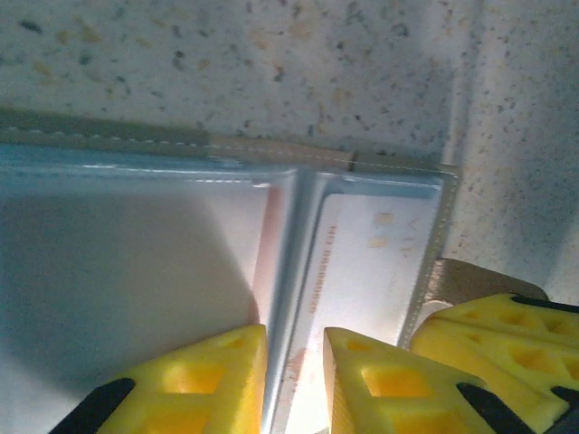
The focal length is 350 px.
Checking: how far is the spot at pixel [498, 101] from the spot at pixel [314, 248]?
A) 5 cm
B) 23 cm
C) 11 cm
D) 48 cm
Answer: C
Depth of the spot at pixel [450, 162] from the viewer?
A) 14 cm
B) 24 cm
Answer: A
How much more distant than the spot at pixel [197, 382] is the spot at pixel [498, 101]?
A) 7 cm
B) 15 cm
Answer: A
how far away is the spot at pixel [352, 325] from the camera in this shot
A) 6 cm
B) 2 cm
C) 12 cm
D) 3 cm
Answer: C
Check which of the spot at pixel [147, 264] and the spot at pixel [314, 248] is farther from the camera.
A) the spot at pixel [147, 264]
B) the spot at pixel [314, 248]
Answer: B
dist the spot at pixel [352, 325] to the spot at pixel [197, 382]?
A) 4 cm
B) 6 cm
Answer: B
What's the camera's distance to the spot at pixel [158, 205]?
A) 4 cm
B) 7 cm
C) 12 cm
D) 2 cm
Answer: B
